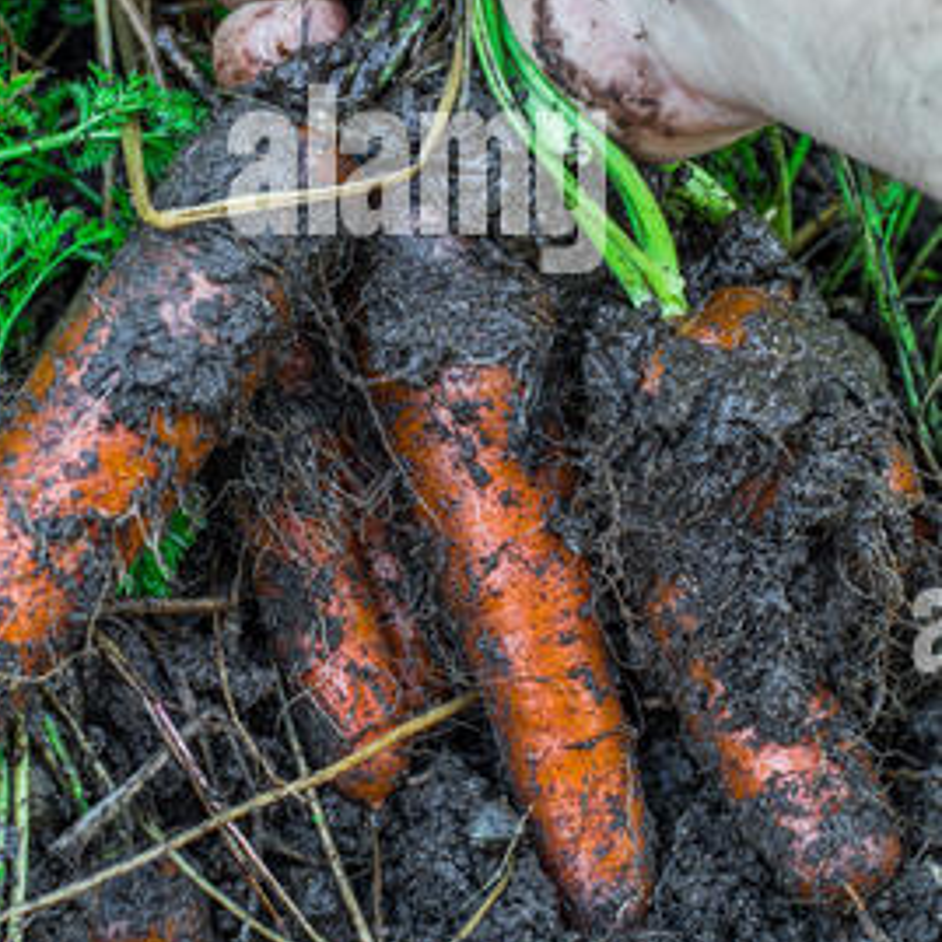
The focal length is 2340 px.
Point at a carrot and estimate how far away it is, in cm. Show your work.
Pixel: (516, 583)
Edges: (411, 246), (614, 919)
Span in pixels = sqrt((614 - 411)**2 + (919 - 246)**2) = 703 px
Physical span ~ 13.6 cm
Depth = focal length * physical span / span in pixels = 2340 * 13.6 / 703 = 45.3 cm
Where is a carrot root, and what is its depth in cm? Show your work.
Pixel: (751, 765)
Edges: (695, 316), (821, 905)
Span in pixels = sqrt((821 - 695)**2 + (905 - 316)**2) = 602 px
Physical span ~ 11.3 cm
Depth = focal length * physical span / span in pixels = 2340 * 11.3 / 602 = 43.9 cm
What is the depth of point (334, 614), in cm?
46.0
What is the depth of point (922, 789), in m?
0.452
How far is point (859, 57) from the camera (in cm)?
38.8
